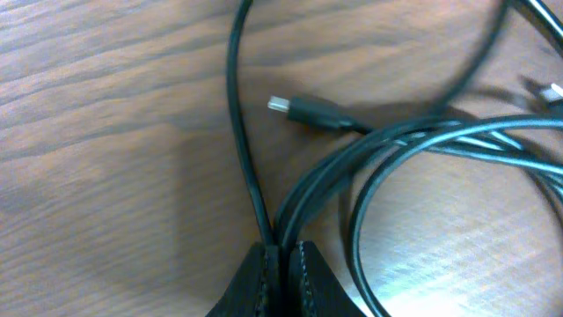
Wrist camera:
**Question:** Depth to point <245, 139>, please. In centimeters, please. No need to be exact.
**Answer:** 12 centimeters

**Question:** Less than 30 centimeters between the lens and point <449, 62>?
**Answer:** yes

**Question:** Depth of point <381, 274> from the viewer, in centimeters? No need to be exact.
**Answer:** 11 centimeters

**Question:** What's the depth of point <15, 135> in this frame, in centimeters? No need to be exact.
**Answer:** 12 centimeters

**Question:** What's the range from the camera to point <456, 274>, in centimeters? No need to be exact.
**Answer:** 11 centimeters

**Question:** How far is point <279, 201> from where the picture was taken, in centimeters? No need to be exact.
**Answer:** 12 centimeters

**Question:** How far back from the lens is point <13, 211>, in centimeters? No need to be exact.
**Answer:** 12 centimeters

